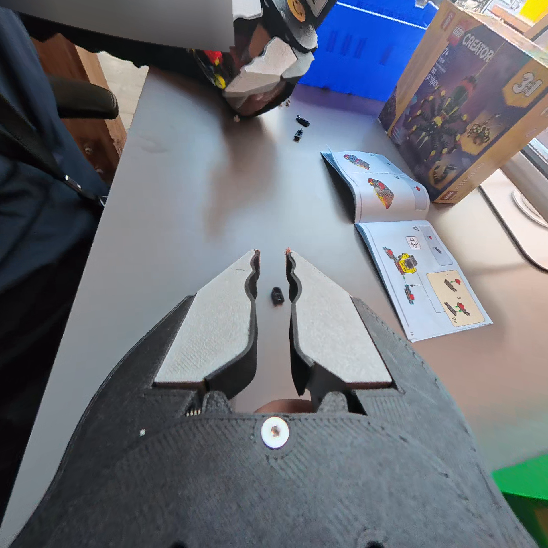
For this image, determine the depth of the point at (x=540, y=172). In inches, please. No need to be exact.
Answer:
10
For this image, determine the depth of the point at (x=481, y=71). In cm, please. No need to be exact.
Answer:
25
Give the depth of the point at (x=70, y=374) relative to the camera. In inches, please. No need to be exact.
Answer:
6
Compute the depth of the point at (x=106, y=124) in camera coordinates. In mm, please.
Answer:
927
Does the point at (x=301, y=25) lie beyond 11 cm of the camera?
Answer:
Yes
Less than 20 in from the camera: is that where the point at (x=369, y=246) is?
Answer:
Yes
